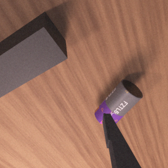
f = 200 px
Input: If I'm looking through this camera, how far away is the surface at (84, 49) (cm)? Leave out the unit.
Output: 23.5
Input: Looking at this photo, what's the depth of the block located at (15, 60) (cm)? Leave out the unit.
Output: 19.0
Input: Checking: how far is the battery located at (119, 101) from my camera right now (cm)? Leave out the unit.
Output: 25.2
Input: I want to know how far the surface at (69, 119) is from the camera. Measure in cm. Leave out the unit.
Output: 30.5
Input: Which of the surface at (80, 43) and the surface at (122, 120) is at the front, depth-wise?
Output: surface at (80, 43)
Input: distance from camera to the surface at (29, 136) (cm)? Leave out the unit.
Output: 31.9
